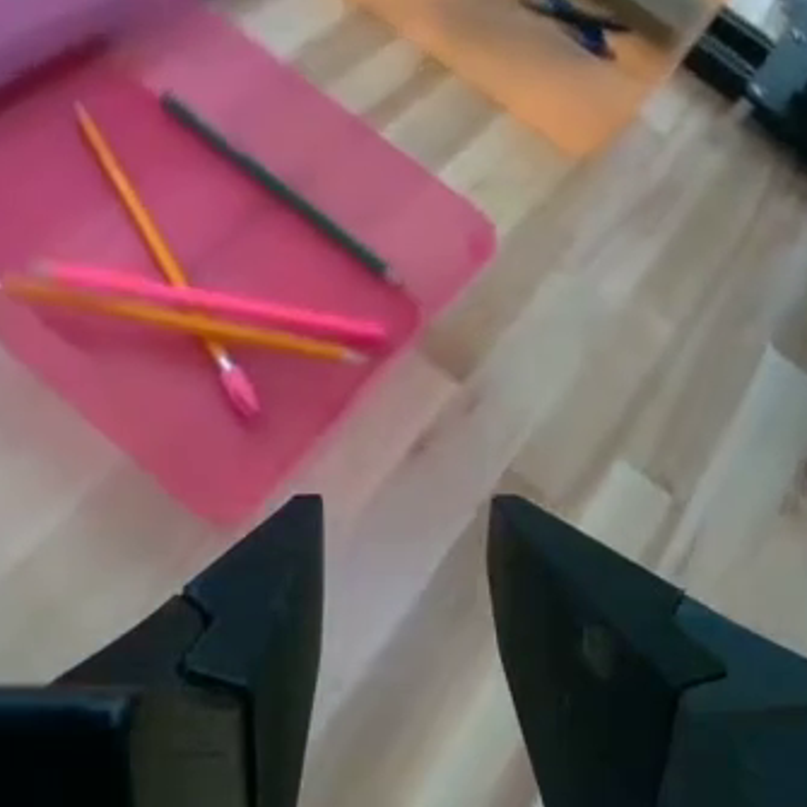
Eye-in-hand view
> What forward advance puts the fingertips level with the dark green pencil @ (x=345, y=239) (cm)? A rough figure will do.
33cm.
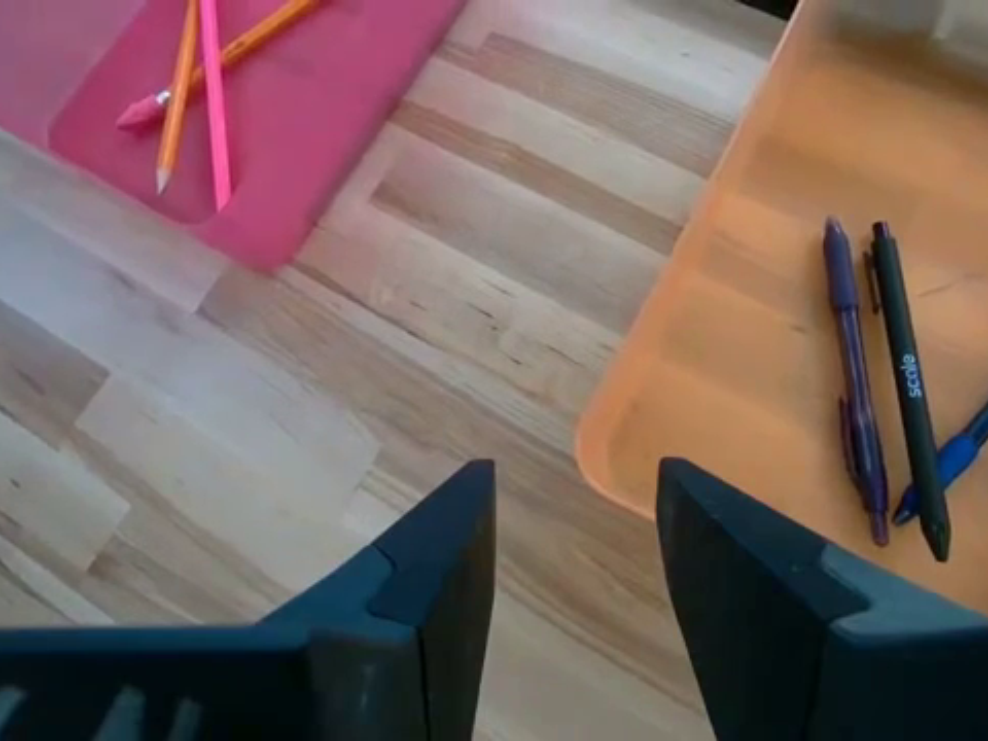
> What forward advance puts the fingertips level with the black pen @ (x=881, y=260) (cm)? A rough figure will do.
19cm.
